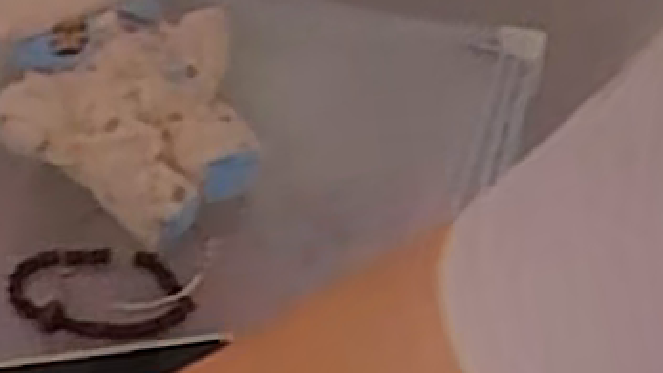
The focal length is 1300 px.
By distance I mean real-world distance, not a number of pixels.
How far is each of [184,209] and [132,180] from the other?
28 mm

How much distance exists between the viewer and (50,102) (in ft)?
1.921

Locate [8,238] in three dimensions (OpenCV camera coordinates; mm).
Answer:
(-175, 28, 691)

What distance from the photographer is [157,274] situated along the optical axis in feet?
1.911

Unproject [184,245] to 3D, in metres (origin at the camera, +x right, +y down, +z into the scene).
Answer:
(-0.069, 0.028, 0.607)

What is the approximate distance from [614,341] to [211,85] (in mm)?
373

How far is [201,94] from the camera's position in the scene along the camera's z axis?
2.033 ft

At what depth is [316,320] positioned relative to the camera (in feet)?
1.229

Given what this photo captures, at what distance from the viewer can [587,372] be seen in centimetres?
29.5

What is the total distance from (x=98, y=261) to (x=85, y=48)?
0.099 metres

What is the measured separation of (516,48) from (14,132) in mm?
264

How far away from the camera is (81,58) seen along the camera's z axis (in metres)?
0.598

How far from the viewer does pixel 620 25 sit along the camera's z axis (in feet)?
3.141

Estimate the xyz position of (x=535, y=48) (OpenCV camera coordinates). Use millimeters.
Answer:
(105, -71, 694)

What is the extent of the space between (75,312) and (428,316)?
255 millimetres

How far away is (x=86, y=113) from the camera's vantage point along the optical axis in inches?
23.23

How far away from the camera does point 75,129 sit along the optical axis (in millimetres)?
588
